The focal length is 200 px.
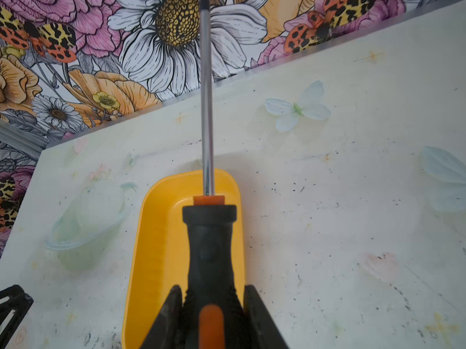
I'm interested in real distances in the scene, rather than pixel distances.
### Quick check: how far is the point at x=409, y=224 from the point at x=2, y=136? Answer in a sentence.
The real-world distance between the point at x=409, y=224 and the point at x=2, y=136 is approximately 0.968 m.

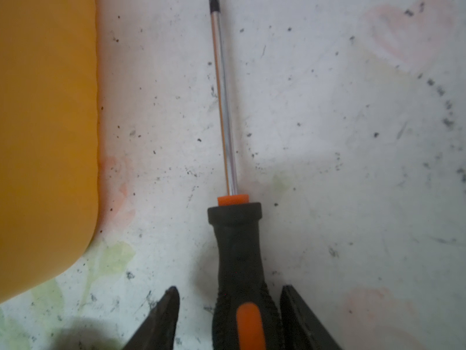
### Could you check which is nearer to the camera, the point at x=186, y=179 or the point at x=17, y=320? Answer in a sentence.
The nearer to the camera, of the point at x=186, y=179 and the point at x=17, y=320, is the point at x=186, y=179.

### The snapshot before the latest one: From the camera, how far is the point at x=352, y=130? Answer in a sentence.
The depth of the point at x=352, y=130 is 0.320 m.

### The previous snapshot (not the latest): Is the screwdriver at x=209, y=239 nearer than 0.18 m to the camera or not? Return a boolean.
true

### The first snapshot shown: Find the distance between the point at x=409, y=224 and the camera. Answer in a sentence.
The estimated depth of the point at x=409, y=224 from the camera is 0.256 m.

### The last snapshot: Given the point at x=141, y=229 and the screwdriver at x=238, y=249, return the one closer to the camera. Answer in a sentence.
Looking at the point at x=141, y=229 and the screwdriver at x=238, y=249, what sits nearer the lens is the screwdriver at x=238, y=249.

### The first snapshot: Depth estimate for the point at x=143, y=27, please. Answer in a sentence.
The estimated depth of the point at x=143, y=27 from the camera is 0.367 m.

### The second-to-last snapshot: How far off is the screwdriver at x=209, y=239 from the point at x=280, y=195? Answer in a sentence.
In the real scene, the point at x=280, y=195 and the screwdriver at x=209, y=239 are separated by 0.243 m, point to point.

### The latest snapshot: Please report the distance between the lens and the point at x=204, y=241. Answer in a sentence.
The range from the camera to the point at x=204, y=241 is 0.104 m.

